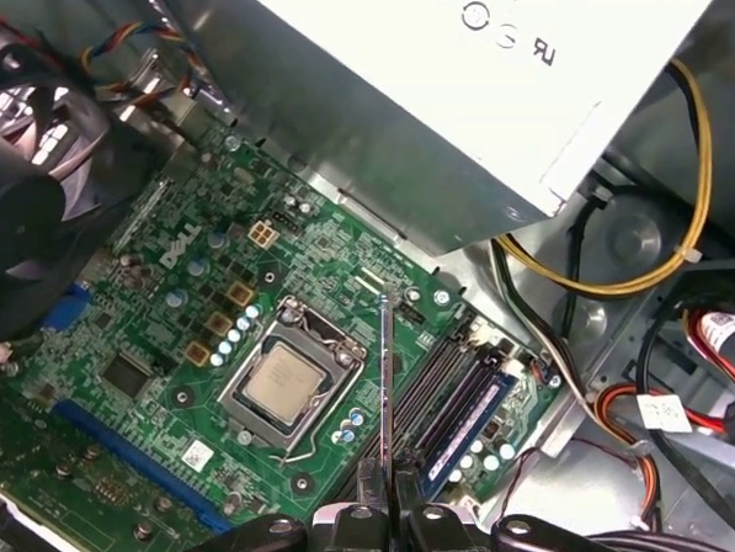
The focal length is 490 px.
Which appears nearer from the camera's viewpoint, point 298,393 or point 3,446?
point 3,446

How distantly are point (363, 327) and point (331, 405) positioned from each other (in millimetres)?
43

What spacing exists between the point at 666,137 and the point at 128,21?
0.23 meters

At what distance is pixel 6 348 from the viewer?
21.6 centimetres

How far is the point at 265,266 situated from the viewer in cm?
24.9

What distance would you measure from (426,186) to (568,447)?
0.19 m

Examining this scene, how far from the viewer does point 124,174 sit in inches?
7.35

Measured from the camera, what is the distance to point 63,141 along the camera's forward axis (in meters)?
0.18

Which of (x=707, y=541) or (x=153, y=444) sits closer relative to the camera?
(x=707, y=541)

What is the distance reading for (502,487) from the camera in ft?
0.85

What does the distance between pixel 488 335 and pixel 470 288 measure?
0.121 feet

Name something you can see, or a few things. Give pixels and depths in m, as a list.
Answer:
- processor socket [287,383]: 0.241 m
- black fan [15,173]: 0.138 m
- grey power supply [458,85]: 0.110 m

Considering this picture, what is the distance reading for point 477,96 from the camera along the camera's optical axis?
11.0 cm

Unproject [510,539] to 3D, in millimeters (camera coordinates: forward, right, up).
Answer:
(95, 28, -52)

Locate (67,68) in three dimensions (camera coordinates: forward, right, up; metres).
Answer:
(0.162, -0.101, 0.070)

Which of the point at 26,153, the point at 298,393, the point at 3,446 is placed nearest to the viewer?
the point at 26,153

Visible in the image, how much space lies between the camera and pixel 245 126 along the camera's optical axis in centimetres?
25.7

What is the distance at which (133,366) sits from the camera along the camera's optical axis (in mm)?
243
